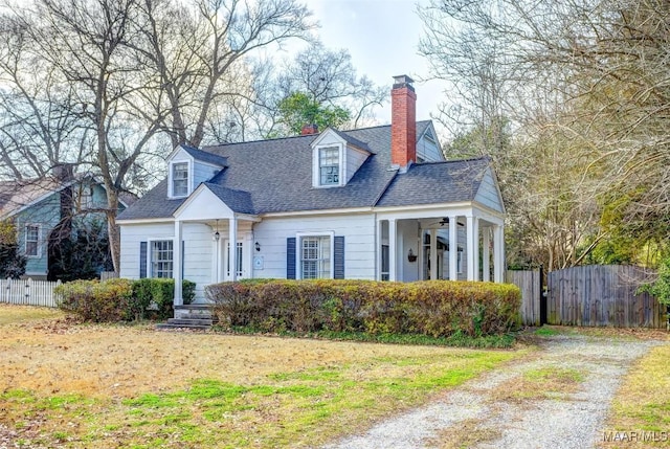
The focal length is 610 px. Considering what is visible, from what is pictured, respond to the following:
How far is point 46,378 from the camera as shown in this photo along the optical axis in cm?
855

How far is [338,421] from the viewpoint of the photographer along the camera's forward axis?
6.05m

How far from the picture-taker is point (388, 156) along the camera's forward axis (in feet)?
58.1

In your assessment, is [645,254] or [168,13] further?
[168,13]

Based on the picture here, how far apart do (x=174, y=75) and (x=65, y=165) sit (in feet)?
20.6

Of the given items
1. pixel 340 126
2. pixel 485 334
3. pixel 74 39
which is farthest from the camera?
pixel 340 126

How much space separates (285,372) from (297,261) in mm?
7764

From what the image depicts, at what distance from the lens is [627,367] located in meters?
9.30

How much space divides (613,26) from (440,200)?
7.91 meters

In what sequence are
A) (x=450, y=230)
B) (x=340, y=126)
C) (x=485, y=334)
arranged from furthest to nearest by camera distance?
(x=340, y=126), (x=450, y=230), (x=485, y=334)

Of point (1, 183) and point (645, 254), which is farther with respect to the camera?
point (1, 183)

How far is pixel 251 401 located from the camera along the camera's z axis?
22.9 ft

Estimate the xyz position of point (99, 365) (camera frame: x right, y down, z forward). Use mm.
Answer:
(-3686, 2216, 9617)

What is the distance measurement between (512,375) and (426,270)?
31.8 feet

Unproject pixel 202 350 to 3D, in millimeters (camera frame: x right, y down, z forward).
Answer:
(-2472, 2345, 11445)

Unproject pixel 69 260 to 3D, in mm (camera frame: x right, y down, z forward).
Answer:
(-11705, 1570, 27047)

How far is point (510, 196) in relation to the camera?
20.2 meters

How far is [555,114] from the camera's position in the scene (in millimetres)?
8758

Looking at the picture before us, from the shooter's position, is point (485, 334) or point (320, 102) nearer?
point (485, 334)

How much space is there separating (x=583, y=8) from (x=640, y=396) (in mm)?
4522

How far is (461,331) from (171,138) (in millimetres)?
18352

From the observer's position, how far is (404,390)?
7492 mm

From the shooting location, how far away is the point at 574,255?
62.3ft
